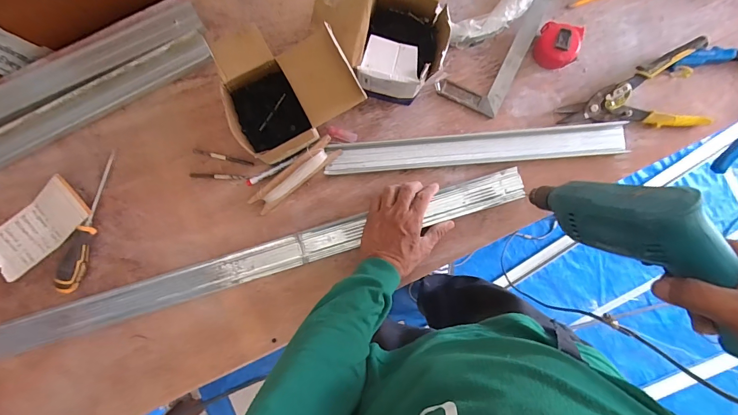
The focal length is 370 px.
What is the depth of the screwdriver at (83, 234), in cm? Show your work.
Edge pixels: (115, 154), (55, 288)
Real span across the view ≈ 23.2 cm
Span in pixels = √((115 − 55)² + (288 − 154)²) = 147 px
Distance from the camera = focal length × real span ÷ span in pixels = 370 × 23.2 ÷ 147 = 58.4 cm
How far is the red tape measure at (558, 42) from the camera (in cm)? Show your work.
Edge pixels: (533, 45), (581, 45)
Real span across the view ≈ 7.6 cm
Span in pixels = 581 − 533 = 48 px
Distance from the camera = focal length × real span ÷ span in pixels = 370 × 7.6 ÷ 48 = 58.6 cm
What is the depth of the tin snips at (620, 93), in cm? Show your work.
Edge pixels: (557, 123), (704, 116)
Real span across the view ≈ 23.3 cm
Span in pixels = √((704 − 557)² + (123 − 116)²) = 147 px
Distance from the camera = focal length × real span ÷ span in pixels = 370 × 23.3 ÷ 147 = 58.6 cm
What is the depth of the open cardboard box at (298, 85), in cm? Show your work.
Edge pixels: (225, 117), (346, 57)
Real span across the view ≈ 20.1 cm
Span in pixels = √((346 − 225)² + (117 − 57)²) = 135 px
Distance from the camera = focal length × real span ÷ span in pixels = 370 × 20.1 ÷ 135 = 55.1 cm
